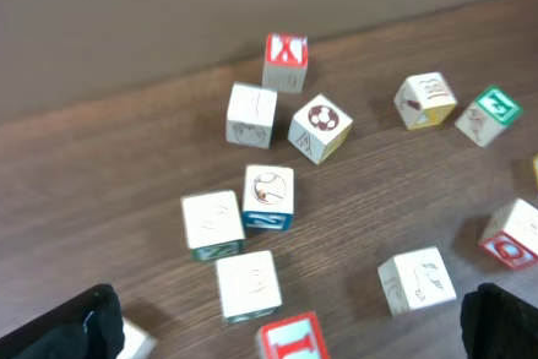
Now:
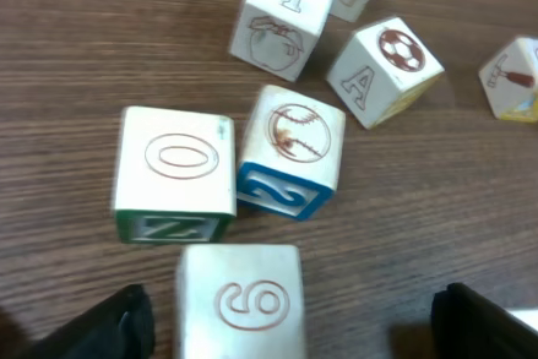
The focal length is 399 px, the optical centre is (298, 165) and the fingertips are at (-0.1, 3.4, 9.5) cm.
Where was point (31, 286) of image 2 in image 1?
[160, 291]
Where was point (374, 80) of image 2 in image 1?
[310, 140]
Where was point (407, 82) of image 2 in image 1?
[328, 139]
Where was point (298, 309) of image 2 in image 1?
[274, 279]
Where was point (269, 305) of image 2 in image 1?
[258, 280]
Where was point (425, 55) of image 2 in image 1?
[339, 116]
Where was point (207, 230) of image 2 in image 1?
[234, 248]
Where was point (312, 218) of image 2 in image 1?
[291, 227]
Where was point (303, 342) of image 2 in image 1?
[279, 294]
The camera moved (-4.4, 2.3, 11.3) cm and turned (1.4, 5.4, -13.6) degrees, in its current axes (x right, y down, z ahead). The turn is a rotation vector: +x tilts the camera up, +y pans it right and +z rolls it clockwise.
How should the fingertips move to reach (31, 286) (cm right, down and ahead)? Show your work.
In image 1: (160, 291)
Lens distortion: small
Without the rotation = (160, 291) rotated by (-1.4, -5.4, 13.6) degrees = (87, 265)
Parallax in x = 87 − 31 = 56 px
Pixels from centre = 87 − 298 = -211 px
Depth = (focal length × move right − pixels from centre × move ahead) / parallax = (399 × (-4.4) − (-211) × 11.3) / 56 = (-1755.6 − (-2384.3)) / 56 = 628.7 / 56 = 11.2 cm
Right of the camera = (x − centre x) × depth / focal length = (31 − 298) × 11.2 / 399 = -7.5 cm
Down from the camera = (y − centre y) × depth / focal length = (286 − 165) × 11.2 / 399 = 3.4 cm
From the fingertips = (right, down, depth) − fingertips = (-7.5, 3.4, 11.2) − (-0.1, 3.4, 9.5) = (-7.4, 0.0, 1.7) cm
Between the fingers? no
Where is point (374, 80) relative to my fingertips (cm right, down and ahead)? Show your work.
In image 1: (310, 140)
Lens distortion: small
Without the rotation = (310, 140) rotated by (-1.4, -5.4, 13.6) degrees = (277, 149)
Parallax in x = 277 − 374 = -97 px
Pixels from centre = 277 − 298 = -21 px
Depth = (focal length × move right − pixels from centre × move ahead) / parallax = (399 × (-4.4) − (-21) × 11.3) / (-97) = (-1755.6 − (-237.3)) / (-97) = -1518.3 / (-97) = 15.7 cm
Right of the camera = (x − centre x) × depth / focal length = (374 − 298) × 15.7 / 399 = 3.0 cm
Down from the camera = (y − centre y) × depth / focal length = (80 − 165) × 15.7 / 399 = -3.3 cm
From the fingertips = (right, down, depth) − fingertips = (3.0, -3.3, 15.7) − (-0.1, 3.4, 9.5) = (3.1, -6.7, 6.2) cm
Between the fingers? no
